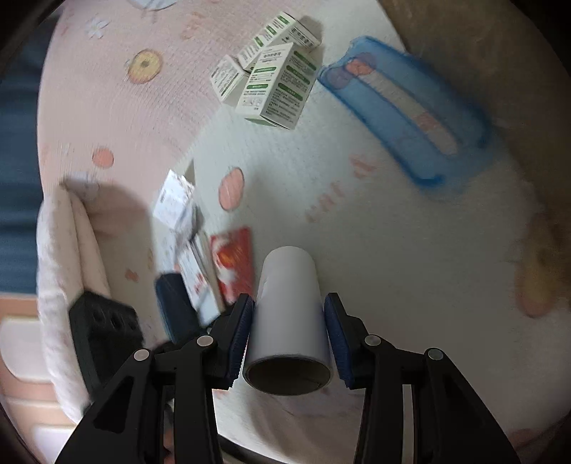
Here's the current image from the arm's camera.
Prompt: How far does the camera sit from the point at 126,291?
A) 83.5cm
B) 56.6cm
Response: B)

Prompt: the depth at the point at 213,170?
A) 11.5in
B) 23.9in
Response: A)

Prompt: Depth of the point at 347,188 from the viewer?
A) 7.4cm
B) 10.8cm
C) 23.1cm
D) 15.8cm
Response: D)

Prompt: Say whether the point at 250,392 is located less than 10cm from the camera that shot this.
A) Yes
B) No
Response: B)

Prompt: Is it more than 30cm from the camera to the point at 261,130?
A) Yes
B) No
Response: B)

